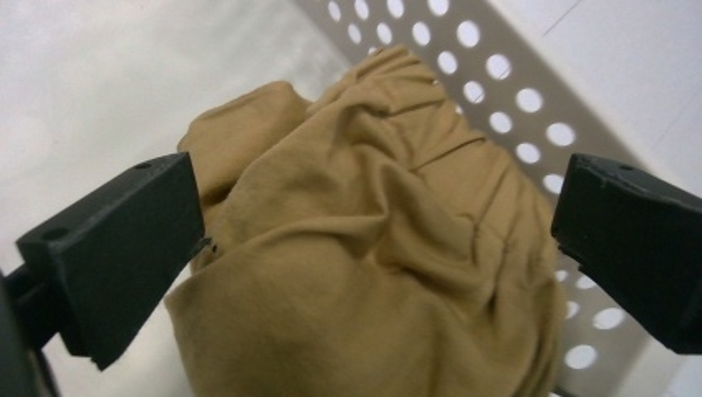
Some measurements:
The cloth near (373, 248) appears at a camera distance of 9.6 cm.
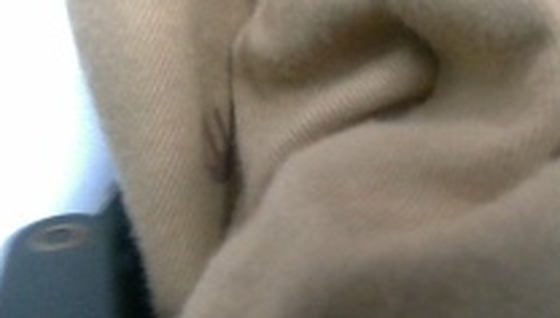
The tan cloth near (421, 219) appears at a camera distance of 6.0 cm.
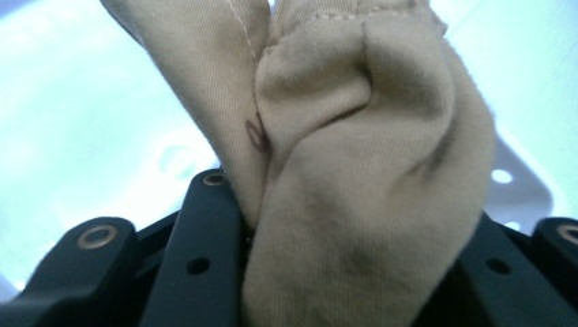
The cloth near (361, 157) appears at a camera distance of 5.8 cm.
